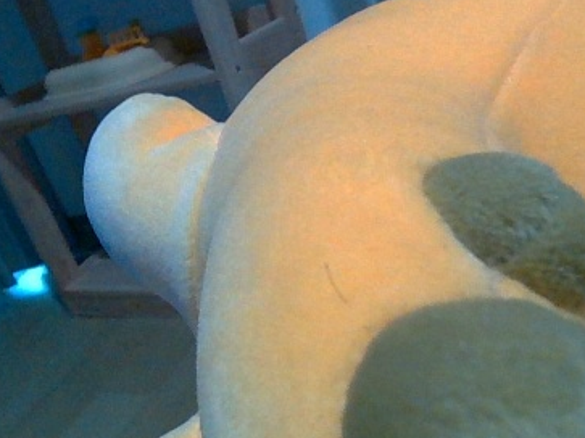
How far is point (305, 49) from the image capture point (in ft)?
0.41

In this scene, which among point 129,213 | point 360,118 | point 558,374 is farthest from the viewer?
point 129,213

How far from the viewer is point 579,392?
5.3cm

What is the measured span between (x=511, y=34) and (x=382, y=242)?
72 mm

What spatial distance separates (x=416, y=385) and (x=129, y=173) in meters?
0.10

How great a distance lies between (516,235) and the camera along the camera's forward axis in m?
0.07

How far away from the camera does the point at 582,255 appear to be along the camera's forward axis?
2.59 inches

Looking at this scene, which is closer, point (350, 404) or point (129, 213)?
point (350, 404)

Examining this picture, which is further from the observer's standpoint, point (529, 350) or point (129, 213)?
point (129, 213)

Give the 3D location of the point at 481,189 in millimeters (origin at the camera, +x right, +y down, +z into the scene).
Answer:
(21, -3, 69)

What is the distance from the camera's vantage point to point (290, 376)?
6.3 cm

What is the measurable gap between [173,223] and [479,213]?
7.1 centimetres

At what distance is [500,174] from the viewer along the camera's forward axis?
70mm

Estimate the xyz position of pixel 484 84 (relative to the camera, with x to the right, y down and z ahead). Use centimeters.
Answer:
(3.4, -2.4, 11.0)

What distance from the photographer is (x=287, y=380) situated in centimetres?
6.3

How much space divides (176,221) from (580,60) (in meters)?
0.08

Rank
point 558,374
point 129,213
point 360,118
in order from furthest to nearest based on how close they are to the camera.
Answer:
point 129,213 > point 360,118 > point 558,374

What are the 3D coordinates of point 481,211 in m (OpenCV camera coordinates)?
(0.020, -0.001, 0.068)

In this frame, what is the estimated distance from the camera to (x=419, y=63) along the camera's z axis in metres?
0.11

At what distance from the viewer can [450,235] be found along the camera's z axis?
68 millimetres

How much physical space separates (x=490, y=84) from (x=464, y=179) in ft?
0.15

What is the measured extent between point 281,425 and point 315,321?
0.01 metres

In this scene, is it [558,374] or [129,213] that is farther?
[129,213]
